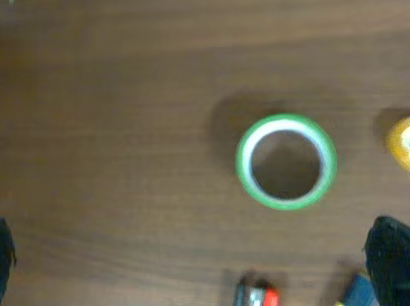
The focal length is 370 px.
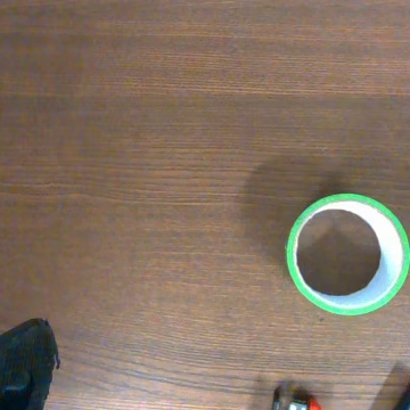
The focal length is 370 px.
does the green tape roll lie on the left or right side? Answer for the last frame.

right

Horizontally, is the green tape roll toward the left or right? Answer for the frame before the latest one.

right

